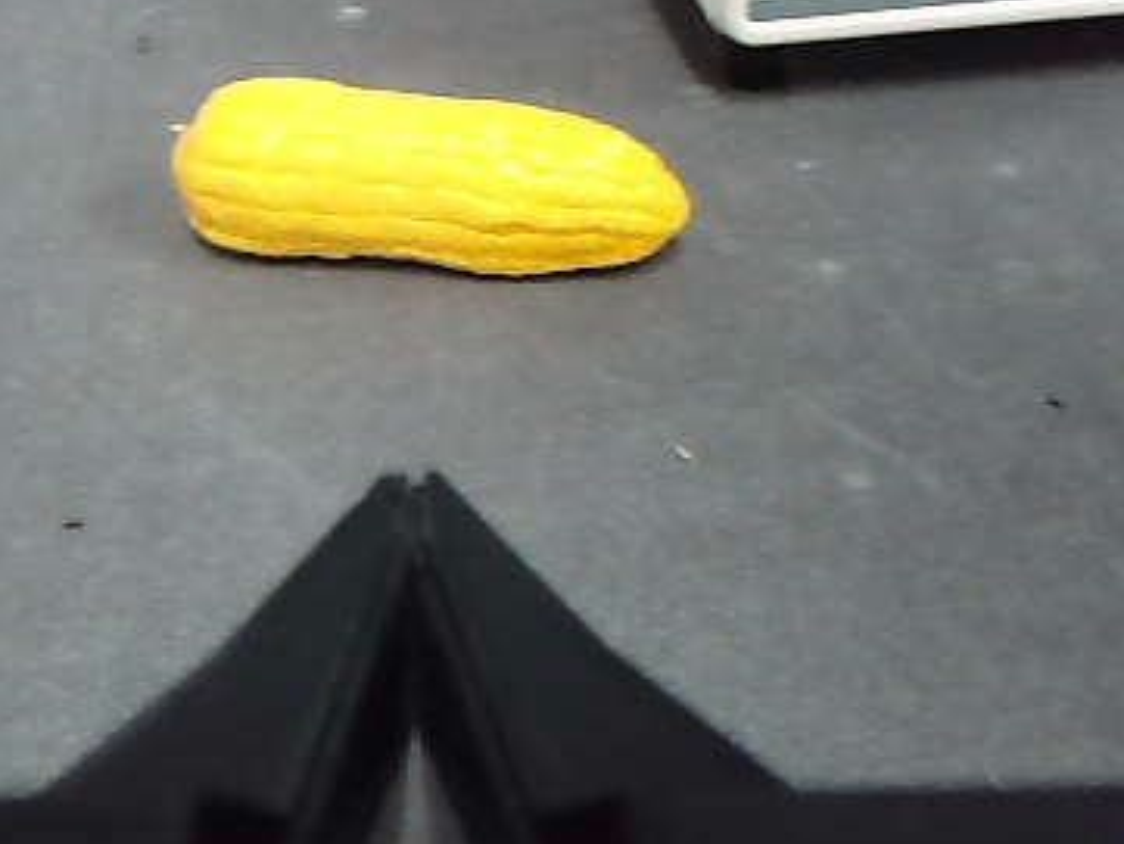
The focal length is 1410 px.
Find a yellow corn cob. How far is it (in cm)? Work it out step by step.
Position in the image: (294, 163)
Opposite edges: (175, 157), (690, 200)
Span in pixels = sqrt((690 - 175)**2 + (200 - 157)**2) = 517 px
True span ~ 13.4 cm
Distance = focal length * true span / span in pixels = 1410 * 13.4 / 517 = 36.5 cm
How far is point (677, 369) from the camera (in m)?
0.334
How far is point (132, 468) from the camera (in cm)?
31.5
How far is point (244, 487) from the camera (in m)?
0.308
